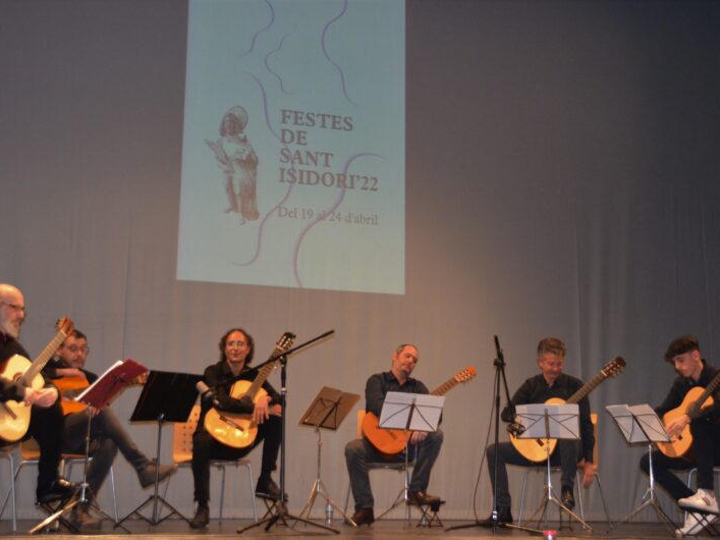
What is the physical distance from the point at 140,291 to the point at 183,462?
1432mm

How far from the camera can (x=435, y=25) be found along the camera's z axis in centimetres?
754

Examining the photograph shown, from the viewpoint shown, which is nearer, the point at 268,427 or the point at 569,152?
the point at 268,427

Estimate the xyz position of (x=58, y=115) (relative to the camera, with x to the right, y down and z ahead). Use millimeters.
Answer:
(-2329, -1192, 6339)

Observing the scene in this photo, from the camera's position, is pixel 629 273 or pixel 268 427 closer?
pixel 268 427

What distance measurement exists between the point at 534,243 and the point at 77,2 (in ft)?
14.4

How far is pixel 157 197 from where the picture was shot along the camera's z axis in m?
6.45

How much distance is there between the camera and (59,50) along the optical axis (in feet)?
21.0

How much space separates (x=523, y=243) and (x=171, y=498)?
12.3ft

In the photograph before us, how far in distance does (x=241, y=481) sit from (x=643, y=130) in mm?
4994

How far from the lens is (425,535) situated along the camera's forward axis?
475cm

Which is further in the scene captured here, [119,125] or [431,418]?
[119,125]

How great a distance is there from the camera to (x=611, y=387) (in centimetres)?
741

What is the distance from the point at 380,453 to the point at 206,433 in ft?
4.15

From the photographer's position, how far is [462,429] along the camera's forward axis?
22.8 ft

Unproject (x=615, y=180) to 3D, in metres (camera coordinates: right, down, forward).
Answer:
(2.43, -0.85, 7.82)

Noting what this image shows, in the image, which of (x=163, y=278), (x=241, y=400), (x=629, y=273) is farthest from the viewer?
(x=629, y=273)

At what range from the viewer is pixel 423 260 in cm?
714

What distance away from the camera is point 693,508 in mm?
5027

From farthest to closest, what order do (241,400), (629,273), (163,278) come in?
(629,273) → (163,278) → (241,400)

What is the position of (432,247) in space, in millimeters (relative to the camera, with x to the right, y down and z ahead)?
(633, -200, 7199)

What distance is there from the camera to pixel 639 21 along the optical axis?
8148 mm

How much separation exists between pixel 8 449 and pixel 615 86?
623 cm
